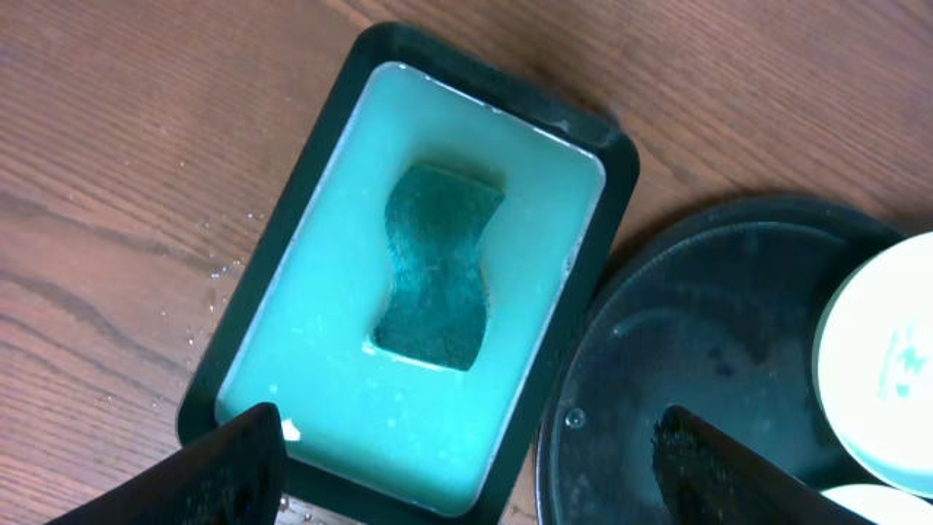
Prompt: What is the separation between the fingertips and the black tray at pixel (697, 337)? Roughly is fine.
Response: ~0.28 metres

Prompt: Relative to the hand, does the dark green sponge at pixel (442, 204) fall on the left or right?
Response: left

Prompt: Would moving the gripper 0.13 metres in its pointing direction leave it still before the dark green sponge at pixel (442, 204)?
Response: yes

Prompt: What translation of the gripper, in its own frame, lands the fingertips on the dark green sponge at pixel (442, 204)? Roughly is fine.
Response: 0.02 metres to the left, 0.02 metres down and 0.20 metres forward

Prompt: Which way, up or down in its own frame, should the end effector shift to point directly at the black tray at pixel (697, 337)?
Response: down

